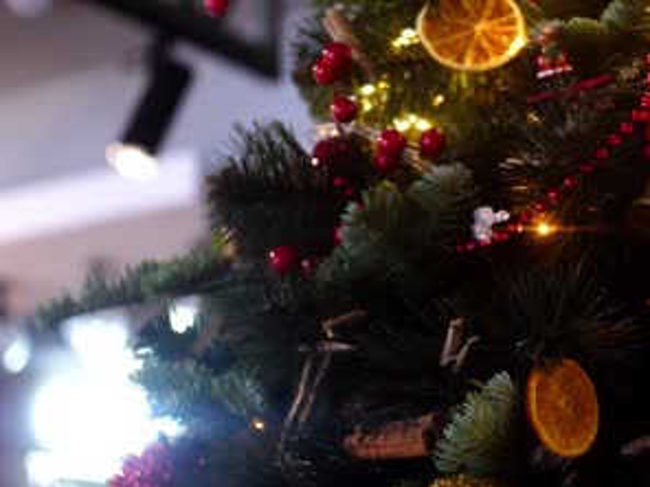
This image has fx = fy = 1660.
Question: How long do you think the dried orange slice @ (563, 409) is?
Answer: 56 millimeters.

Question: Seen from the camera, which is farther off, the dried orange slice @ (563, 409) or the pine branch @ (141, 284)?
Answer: The pine branch.

